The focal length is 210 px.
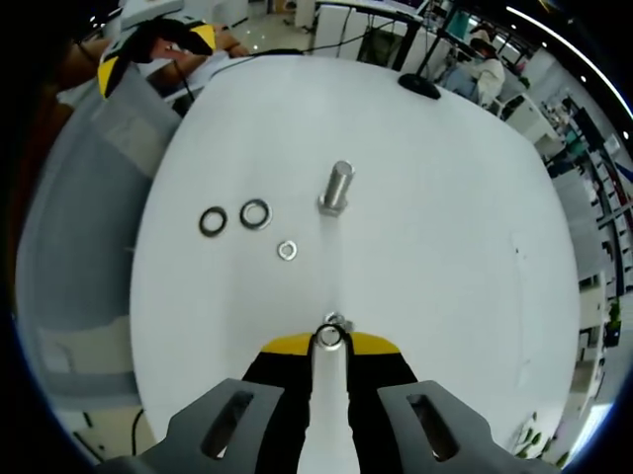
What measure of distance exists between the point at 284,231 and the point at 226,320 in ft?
0.353

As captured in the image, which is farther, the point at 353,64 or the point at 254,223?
the point at 353,64

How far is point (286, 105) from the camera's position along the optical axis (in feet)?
0.905

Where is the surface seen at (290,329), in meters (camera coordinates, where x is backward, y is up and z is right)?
(-0.183, -0.083, -0.031)

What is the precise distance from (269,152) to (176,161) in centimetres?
13.6

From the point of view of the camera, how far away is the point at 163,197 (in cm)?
20.4

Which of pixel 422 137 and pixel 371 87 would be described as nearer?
pixel 422 137

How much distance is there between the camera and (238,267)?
19.4cm

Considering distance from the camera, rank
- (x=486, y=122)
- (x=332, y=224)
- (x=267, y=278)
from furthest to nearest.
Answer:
1. (x=486, y=122)
2. (x=332, y=224)
3. (x=267, y=278)

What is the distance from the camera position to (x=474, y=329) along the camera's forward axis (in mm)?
206

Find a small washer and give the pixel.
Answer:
[330,338]

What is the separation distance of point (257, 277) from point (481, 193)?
366 millimetres

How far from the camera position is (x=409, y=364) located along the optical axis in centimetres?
18.5

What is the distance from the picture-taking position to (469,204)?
0.265 m

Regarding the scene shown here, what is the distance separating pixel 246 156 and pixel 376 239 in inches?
7.30

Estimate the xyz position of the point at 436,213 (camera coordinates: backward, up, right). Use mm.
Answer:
(-248, 36, 150)

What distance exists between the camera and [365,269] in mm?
211

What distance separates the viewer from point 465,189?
0.275 m
